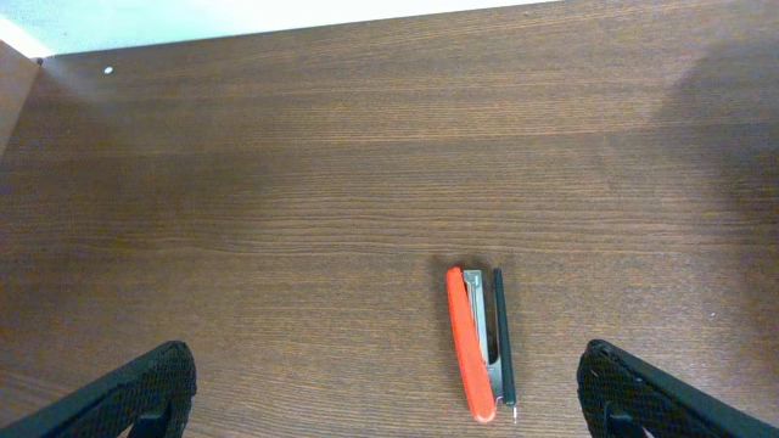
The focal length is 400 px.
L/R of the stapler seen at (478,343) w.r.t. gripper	right
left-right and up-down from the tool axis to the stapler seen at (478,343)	right: 6.2 centimetres and down: 12.3 centimetres
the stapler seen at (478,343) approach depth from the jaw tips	13.5 centimetres
